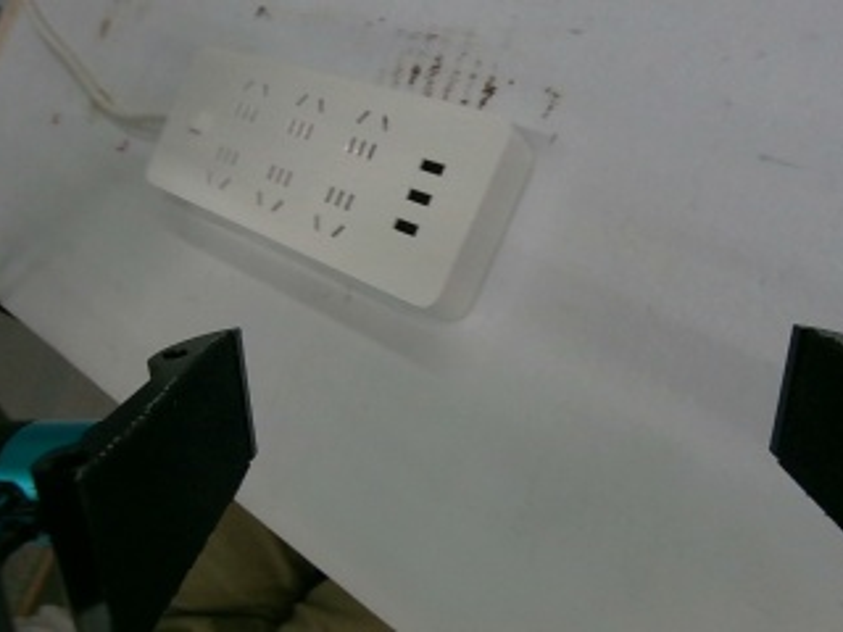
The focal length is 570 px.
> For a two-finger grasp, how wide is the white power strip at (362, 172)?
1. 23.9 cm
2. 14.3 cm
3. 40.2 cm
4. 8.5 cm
4. 8.5 cm
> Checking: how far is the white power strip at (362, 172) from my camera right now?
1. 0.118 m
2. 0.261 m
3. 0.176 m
2. 0.261 m
